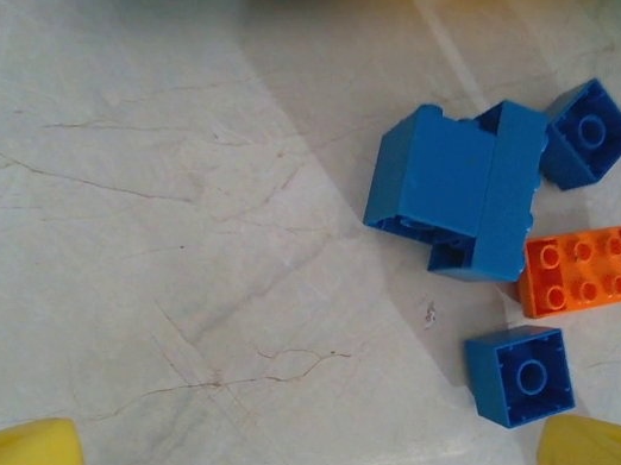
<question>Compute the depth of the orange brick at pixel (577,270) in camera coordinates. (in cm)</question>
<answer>It's roughly 18.8 centimetres from the lens.</answer>
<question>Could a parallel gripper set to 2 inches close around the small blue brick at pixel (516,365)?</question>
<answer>Yes</answer>
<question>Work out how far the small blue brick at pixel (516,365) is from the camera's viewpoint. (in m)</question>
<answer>Roughly 0.175 metres from the viewpoint.</answer>
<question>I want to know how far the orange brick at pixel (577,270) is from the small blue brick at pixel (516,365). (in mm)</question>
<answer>Somewhere around 49 millimetres.</answer>
